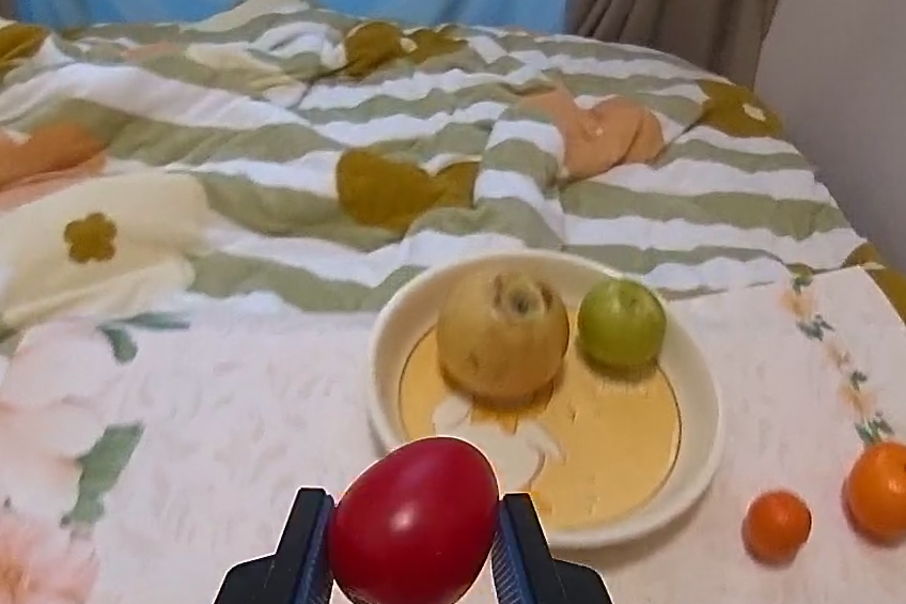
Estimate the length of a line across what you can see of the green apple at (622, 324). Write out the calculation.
Physical size ≈ 5.2 cm
Edges: (622, 279), (622, 370)
Size in the image = 370 - 279 = 91 px
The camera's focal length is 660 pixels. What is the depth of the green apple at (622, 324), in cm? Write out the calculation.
Distance from the camera = focal length × physical size / size in the image = 660 × 5.2 / 91 = 37.7 cm
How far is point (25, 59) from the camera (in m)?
0.803
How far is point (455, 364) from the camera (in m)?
0.349
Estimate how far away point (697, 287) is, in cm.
66.9
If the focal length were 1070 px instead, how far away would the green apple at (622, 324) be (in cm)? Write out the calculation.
Distance from the camera = focal length × physical size / size in the image = 1070 × 5.2 / 91 = 61.1 cm
